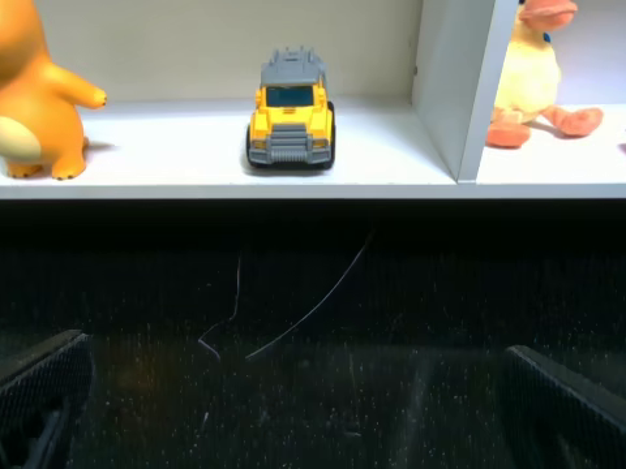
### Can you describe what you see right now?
A white shelf holds an orange figure, a toy vehicle and part of a plush toy with orange feet, above a dark, scratched surface with my gripper's fingers at the edges.

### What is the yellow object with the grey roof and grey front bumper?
It is a toy truck.

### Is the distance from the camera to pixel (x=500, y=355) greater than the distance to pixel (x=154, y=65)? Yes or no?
no

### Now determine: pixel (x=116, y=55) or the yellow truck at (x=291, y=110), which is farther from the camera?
pixel (x=116, y=55)

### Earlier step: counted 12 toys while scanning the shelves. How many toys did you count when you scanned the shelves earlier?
12 toys.

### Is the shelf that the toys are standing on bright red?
No, the shelf is white.

